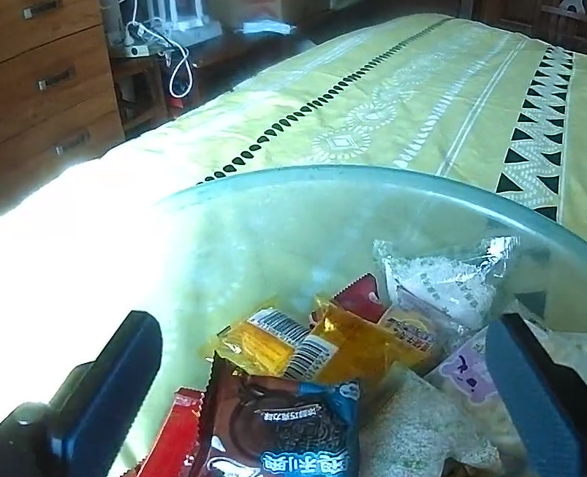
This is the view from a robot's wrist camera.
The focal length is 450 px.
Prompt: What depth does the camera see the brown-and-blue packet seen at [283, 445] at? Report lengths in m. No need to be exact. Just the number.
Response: 0.15

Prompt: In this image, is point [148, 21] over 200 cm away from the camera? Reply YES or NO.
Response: NO

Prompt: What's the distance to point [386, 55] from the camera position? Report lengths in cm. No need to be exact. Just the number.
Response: 85

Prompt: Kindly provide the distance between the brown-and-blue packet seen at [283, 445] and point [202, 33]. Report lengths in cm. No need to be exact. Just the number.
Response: 143

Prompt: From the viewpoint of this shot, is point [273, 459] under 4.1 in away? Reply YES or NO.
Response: NO

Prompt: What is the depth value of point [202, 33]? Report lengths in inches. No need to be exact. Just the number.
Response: 53

